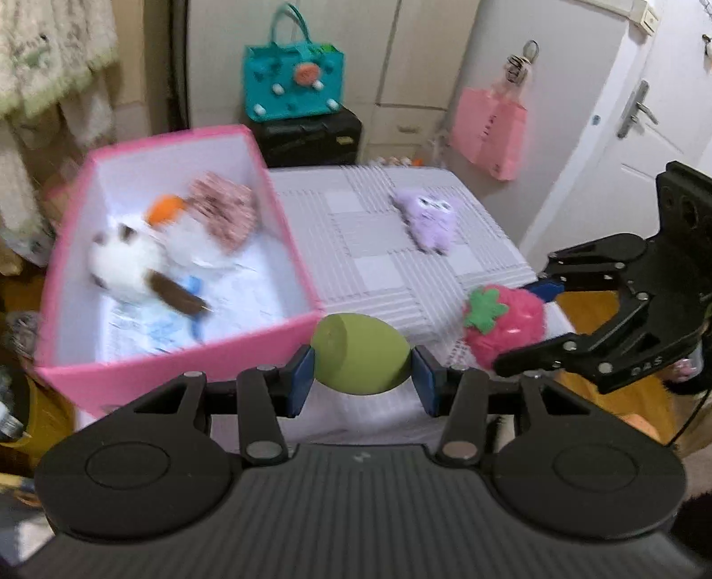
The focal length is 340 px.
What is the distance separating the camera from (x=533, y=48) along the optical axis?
0.74m

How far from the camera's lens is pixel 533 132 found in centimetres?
85.2

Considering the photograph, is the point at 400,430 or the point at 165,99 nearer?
the point at 400,430

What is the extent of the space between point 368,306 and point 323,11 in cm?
96.2

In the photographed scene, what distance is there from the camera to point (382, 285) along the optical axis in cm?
36.9

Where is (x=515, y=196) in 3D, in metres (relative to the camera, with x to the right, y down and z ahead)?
(0.535, -0.305, 0.996)

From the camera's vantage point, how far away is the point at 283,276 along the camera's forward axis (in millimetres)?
280

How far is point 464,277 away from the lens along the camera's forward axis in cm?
40.1

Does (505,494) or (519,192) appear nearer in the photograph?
(505,494)

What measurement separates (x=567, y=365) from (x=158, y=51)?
133.6 centimetres

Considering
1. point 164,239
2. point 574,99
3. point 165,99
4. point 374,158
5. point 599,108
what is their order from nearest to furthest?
point 164,239 → point 599,108 → point 574,99 → point 165,99 → point 374,158

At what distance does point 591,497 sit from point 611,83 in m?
1.00

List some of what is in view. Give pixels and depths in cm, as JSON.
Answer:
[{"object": "green egg-shaped sponge", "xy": [359, 353], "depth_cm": 13.7}, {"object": "purple plush", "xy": [430, 218], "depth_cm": 41.6}, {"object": "orange ball", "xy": [166, 209], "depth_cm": 30.9}, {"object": "black suitcase", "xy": [311, 138], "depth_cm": 89.4}, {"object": "striped table", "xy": [365, 232], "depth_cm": 42.0}, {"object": "pink box", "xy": [177, 357], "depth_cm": 17.1}]

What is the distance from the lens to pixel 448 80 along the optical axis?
3.634ft

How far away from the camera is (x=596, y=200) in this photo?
0.90 meters

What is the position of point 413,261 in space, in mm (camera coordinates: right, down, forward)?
(70, -34, 402)

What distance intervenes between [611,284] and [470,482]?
0.21m

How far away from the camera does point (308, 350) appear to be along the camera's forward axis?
0.451 ft
